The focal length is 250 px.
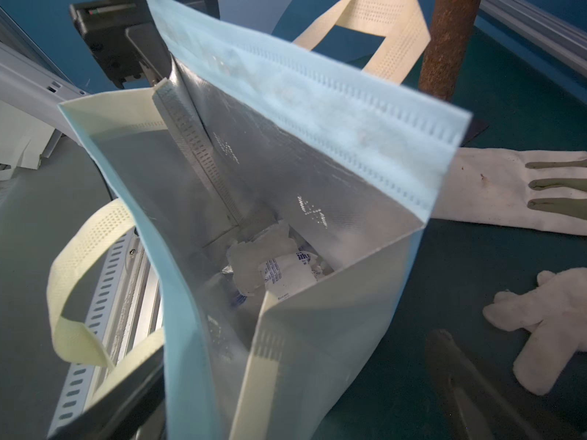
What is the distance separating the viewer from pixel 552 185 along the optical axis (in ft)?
1.069

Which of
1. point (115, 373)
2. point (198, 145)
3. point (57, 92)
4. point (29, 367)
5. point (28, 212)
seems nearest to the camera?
point (115, 373)

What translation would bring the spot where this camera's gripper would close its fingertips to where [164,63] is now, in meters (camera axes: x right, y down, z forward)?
(-0.100, -0.152, 0.084)

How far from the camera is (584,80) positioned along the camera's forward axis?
14.90 inches

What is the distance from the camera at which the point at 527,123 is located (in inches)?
15.68

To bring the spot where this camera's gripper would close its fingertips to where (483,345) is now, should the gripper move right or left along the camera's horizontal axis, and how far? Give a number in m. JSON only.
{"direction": "right", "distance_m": 0.204}

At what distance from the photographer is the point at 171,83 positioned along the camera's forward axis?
0.620 feet

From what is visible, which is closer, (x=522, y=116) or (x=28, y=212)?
(x=522, y=116)

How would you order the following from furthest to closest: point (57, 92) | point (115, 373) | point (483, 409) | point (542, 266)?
point (57, 92) > point (542, 266) > point (115, 373) > point (483, 409)

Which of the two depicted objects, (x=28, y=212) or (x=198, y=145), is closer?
(x=198, y=145)

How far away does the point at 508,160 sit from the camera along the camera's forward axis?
0.358 metres

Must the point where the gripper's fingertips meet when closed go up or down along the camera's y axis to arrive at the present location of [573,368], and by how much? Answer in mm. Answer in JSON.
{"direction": "down", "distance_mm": 95}

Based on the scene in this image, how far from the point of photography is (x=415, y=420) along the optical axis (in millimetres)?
255

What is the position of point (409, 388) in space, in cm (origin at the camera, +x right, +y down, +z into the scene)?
(12.7, 16.8, 26.8)

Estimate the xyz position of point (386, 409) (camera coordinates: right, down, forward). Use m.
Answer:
(0.100, 0.185, 0.265)

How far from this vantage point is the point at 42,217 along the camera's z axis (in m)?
0.571

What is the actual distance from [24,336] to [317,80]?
58.9 centimetres

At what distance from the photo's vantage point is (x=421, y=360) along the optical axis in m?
0.277

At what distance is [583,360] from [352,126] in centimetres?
36.4

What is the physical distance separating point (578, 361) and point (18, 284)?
81.8 centimetres

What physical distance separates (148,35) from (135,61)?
0.034 m

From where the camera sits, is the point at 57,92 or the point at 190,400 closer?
the point at 190,400

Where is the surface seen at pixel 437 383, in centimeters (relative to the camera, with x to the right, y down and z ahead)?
(5.0, 5.3, 8.6)

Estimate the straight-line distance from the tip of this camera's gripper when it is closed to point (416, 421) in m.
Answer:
0.244

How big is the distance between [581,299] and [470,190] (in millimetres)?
163

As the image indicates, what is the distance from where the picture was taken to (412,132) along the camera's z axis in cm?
5.9

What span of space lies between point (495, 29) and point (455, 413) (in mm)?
767
